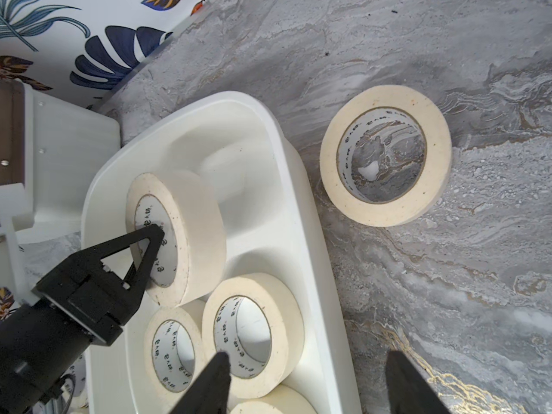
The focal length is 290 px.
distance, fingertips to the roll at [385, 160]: 9.0 in
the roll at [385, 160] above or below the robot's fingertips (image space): above
